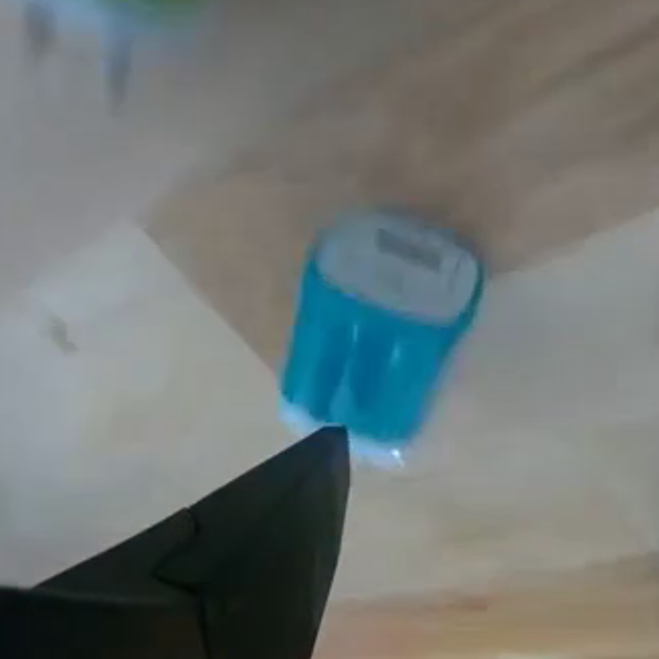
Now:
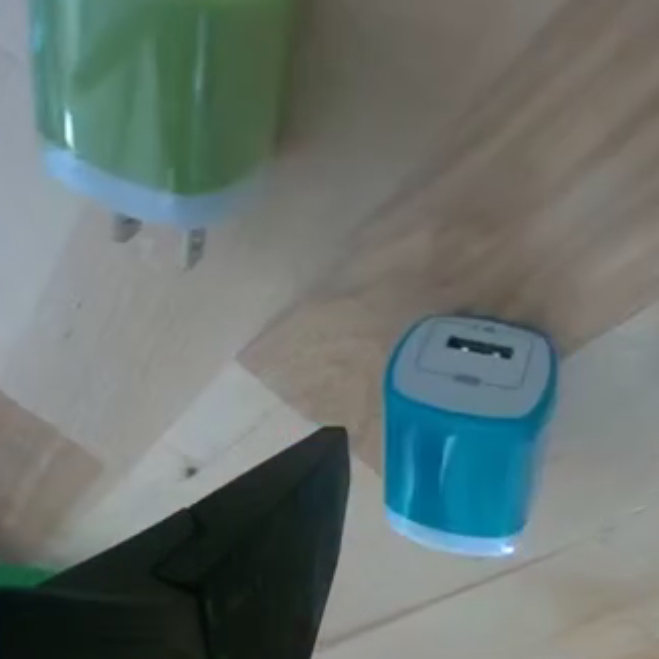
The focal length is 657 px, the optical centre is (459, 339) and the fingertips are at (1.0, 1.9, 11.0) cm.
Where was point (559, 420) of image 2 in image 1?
[471, 337]
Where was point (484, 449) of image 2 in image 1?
[397, 352]
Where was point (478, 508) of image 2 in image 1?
[376, 410]
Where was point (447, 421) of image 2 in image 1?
[366, 318]
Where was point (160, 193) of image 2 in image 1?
out of view
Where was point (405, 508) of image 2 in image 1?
[299, 398]
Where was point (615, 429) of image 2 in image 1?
[521, 359]
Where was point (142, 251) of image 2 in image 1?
[50, 67]
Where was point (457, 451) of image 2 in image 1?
[369, 350]
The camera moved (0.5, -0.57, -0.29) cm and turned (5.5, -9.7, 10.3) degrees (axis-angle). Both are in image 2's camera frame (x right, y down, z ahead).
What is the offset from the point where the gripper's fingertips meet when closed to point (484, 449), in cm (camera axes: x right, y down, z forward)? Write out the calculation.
Match in image 1: (397, 352)
Lens distortion: small
Corrected for the turn = (397, 352) rotated by (-5.5, 9.7, -10.3) degrees = (517, 416)
Disparity in x = 517 − 484 = 33 px
Pixels from centre = 517 − 459 = 58 px
Depth = (focal length × move right − pixels from centre × move ahead) / disparity = (657 × 0.5 − 58 × (-0.29)) / 33 = (328.5 − (-16.82)) / 33 = 345.32 / 33 = 10.5 cm
Right of the camera = (x − centre x) × depth / focal length = (484 − 459) × 10.5 / 657 = 0.4 cm
Down from the camera = (y − centre y) × depth / focal length = (449 − 339) × 10.5 / 657 = 1.8 cm
From the fingertips = (right, down, depth) − fingertips = (0.4, 1.8, 10.5) − (1.0, 1.9, 11.0) = (-0.6, -0.1, -0.5) cm
Between the fingers? yes
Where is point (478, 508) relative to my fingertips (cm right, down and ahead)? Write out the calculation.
Match in image 1: (376, 410)
Lens distortion: small
Corrected for the turn = (376, 410) rotated by (-5.5, 9.7, -10.3) degrees = (507, 478)
Disparity in y = 478 − 508 = -30 px
Pixels from centre = 478 − 339 = 139 px
Depth = (focal length × move down − pixels from centre × move ahead) / disparity = (657 × (-0.57) − 139 × (-0.29)) / (-30) = (-374.49 − (-40.31)) / (-30) = -334.18 / (-30) = 11.1 cm
Right of the camera = (x − centre x) × depth / focal length = (478 − 459) × 11.1 / 657 = 0.3 cm
Down from the camera = (y − centre y) × depth / focal length = (508 − 339) × 11.1 / 657 = 2.9 cm
From the fingertips = (right, down, depth) − fingertips = (0.3, 2.9, 11.1) − (1.0, 1.9, 11.0) = (-0.7, 1.0, 0.1) cm
Between the fingers? yes
